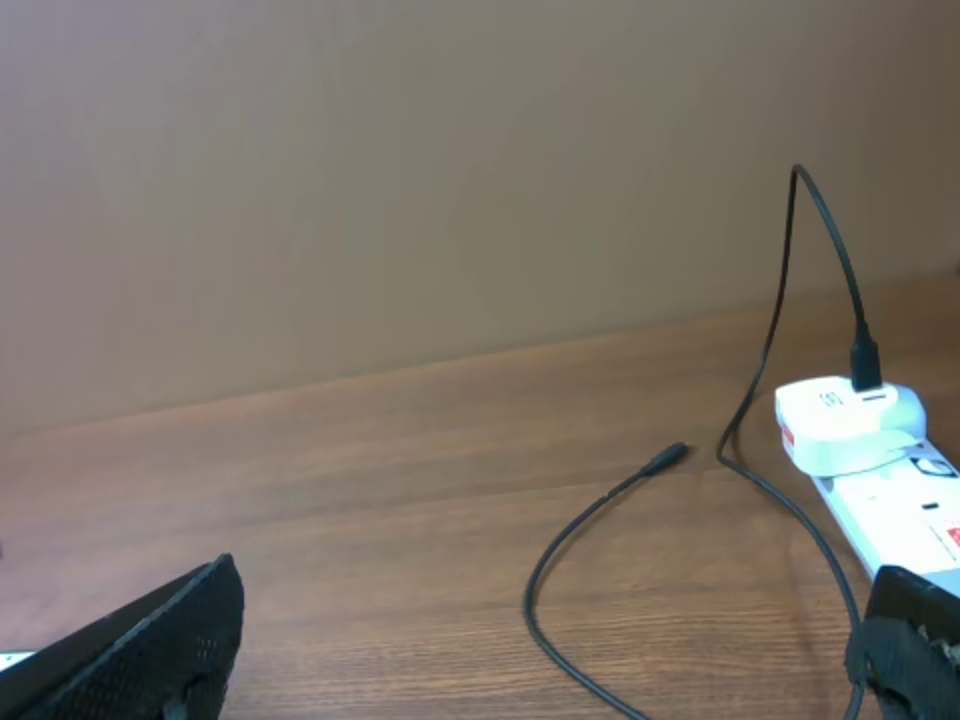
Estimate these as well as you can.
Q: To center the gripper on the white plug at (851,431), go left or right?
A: Right
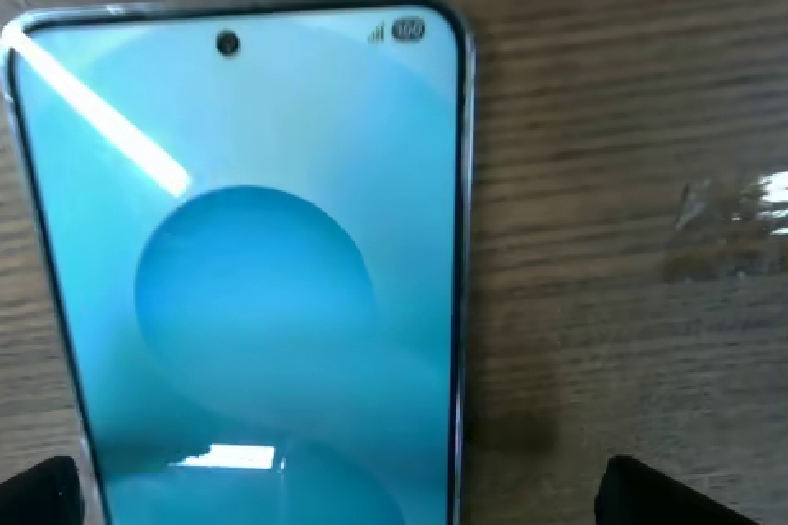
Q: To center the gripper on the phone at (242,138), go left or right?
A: Left
